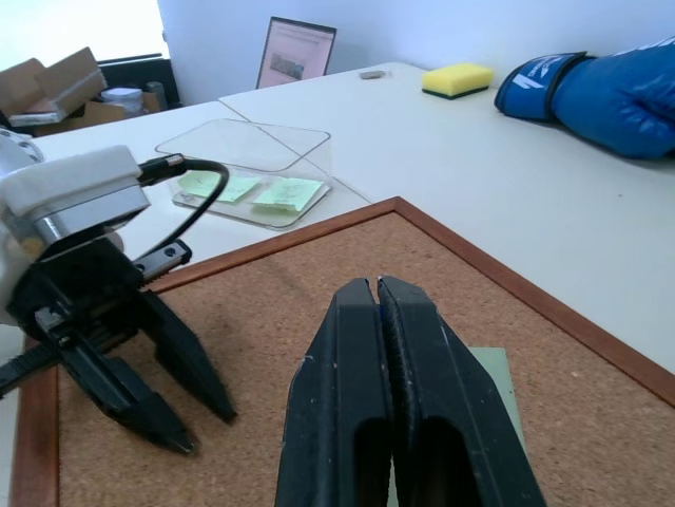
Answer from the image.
depth at the spot at pixel (310, 351)	7 cm
the spot at pixel (299, 199) camera depth	40 cm
the spot at pixel (450, 213) range from camera	38 cm
the spot at pixel (450, 213) / the spot at pixel (243, 429) distance	27 cm
point-to-point distance the spot at pixel (328, 175)–the spot at pixel (550, 342)	26 cm
the spot at pixel (550, 342) or the spot at pixel (328, 175) farther away	the spot at pixel (328, 175)
camera-nearest of the spot at pixel (243, 429) and the spot at pixel (281, 35)	the spot at pixel (243, 429)
